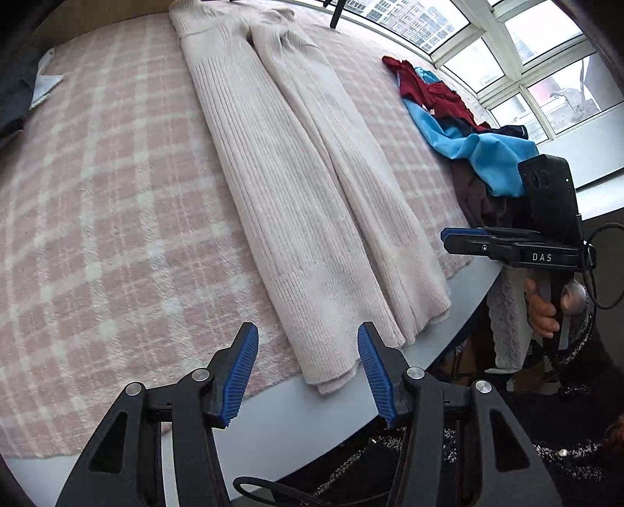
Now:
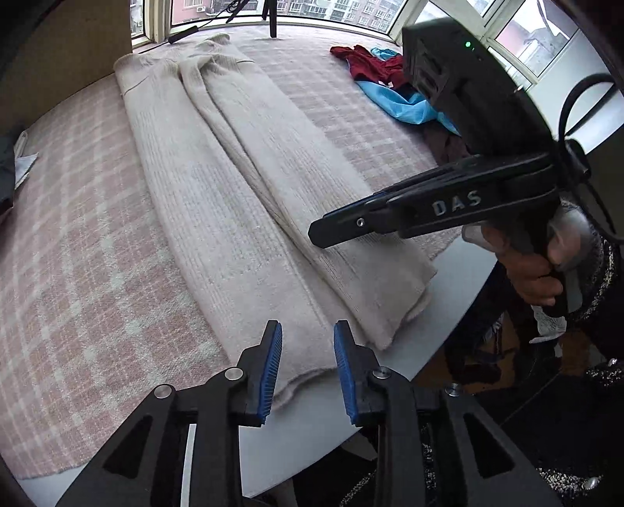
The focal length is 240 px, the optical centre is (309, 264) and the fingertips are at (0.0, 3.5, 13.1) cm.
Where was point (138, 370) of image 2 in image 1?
[172, 354]
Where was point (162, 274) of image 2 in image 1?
[214, 251]
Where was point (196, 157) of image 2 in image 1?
[280, 134]
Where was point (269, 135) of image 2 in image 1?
[338, 132]
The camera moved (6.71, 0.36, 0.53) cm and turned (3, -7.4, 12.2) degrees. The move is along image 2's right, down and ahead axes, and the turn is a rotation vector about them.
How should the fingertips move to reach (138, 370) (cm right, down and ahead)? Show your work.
In image 1: (172, 354)
Lens distortion: too large to triangulate
Depth ≈ 12.7 cm
Right of the camera ≈ -12.3 cm
Down from the camera ≈ 7.6 cm
From the fingertips = (right, down, depth) - fingertips = (-12.3, 7.6, 12.7) - (0.0, 3.5, 13.1) = (-12.3, 4.1, -0.4) cm
Would the fingertips close on that exact spot? no
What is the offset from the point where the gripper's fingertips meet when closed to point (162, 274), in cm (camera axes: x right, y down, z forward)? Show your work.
In image 1: (214, 251)
Lens distortion: too large to triangulate
Depth ≈ 15.6 cm
Right of the camera ≈ -11.1 cm
Down from the camera ≈ 0.8 cm
From the fingertips = (right, down, depth) - fingertips = (-11.1, 0.8, 15.6) - (0.0, 3.5, 13.1) = (-11.1, -2.7, 2.5) cm
Would the fingertips close on that exact spot? no
